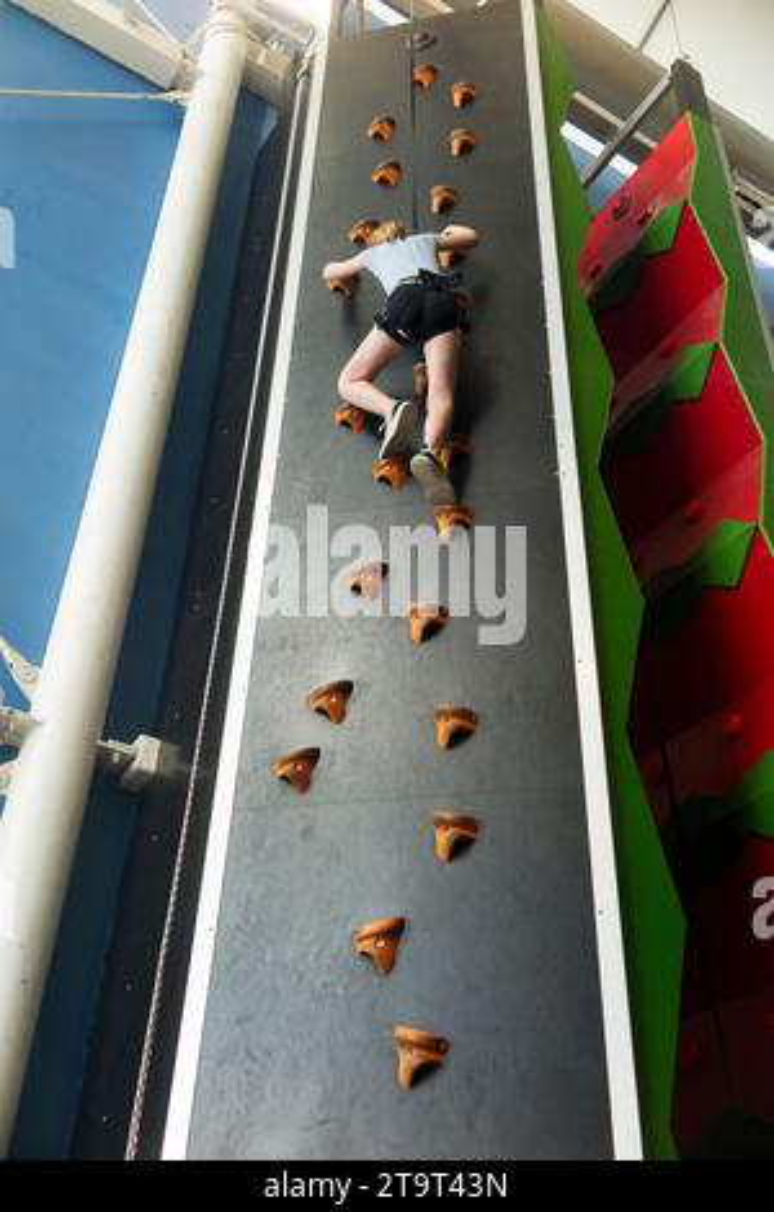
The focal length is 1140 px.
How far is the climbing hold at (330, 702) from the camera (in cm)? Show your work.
Edges: (307, 701), (350, 700)
Real span ≈ 11.1 cm
Span in the image = √((350 − 307)² + (701 − 700)²) = 43 px
Depth = focal length × real span ÷ span in the image = 1140 × 11.1 ÷ 43 = 294.3 cm
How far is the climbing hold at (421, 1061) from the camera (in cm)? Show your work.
Edges: (409, 1025), (409, 1090)
Real span ≈ 13.1 cm
Span in the image = 1090 − 1025 = 65 px
Depth = focal length × real span ÷ span in the image = 1140 × 13.1 ÷ 65 = 229.8 cm
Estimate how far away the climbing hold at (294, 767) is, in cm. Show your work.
Edges: (301, 748), (301, 793)
Real span ≈ 11.2 cm
Span in the image = 793 − 748 = 45 px
Depth = focal length × real span ÷ span in the image = 1140 × 11.2 ÷ 45 = 283.7 cm
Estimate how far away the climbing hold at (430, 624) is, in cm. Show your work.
Edges: (418, 604), (418, 644)
Real span ≈ 10.6 cm
Span in the image = 644 − 604 = 40 px
Depth = focal length × real span ÷ span in the image = 1140 × 10.6 ÷ 40 = 302.1 cm
